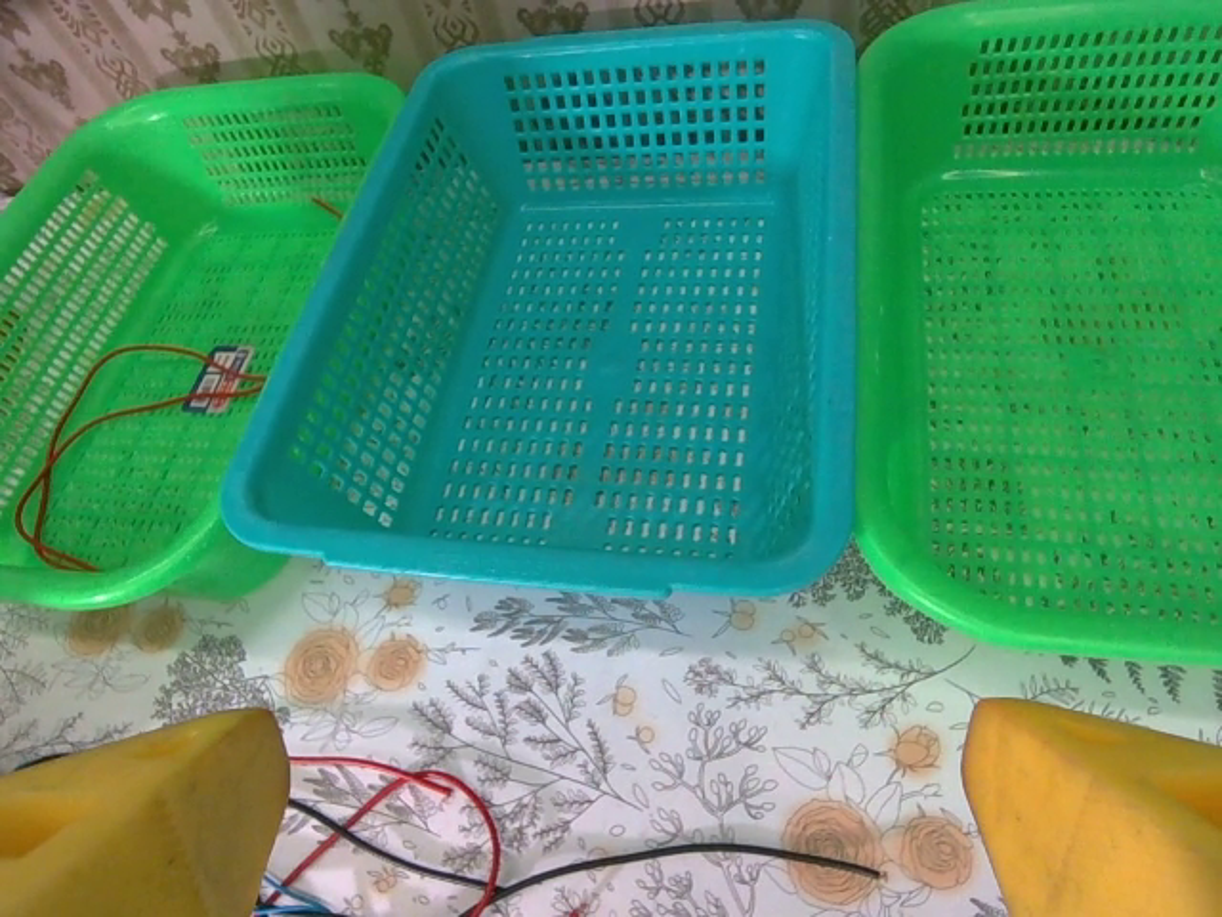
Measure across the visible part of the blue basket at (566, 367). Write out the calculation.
Actual size ≈ 26.0 cm
Edge pixels: (306, 309), (852, 309)
Size in pixels = 852 - 306 = 546 px
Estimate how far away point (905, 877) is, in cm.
29.4
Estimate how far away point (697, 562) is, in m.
0.266
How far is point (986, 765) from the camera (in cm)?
9.0
